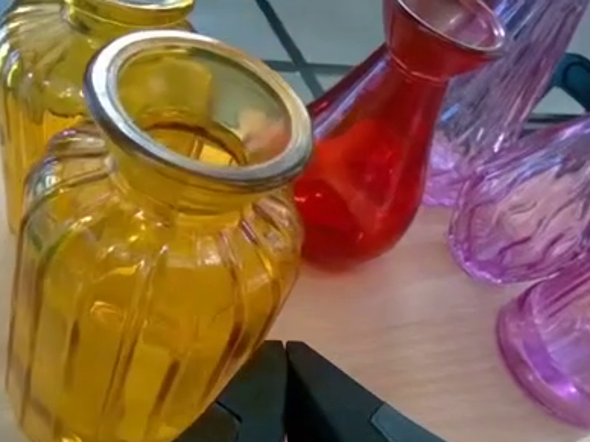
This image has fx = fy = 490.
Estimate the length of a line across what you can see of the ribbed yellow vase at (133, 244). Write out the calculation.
Physical span ≈ 6.1 cm
Edges: (18, 232), (299, 263)
Apparent span = √((299 − 18)² + (263 − 232)²) = 283 px
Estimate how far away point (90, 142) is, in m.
0.103
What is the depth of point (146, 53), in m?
0.096
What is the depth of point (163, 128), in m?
0.105
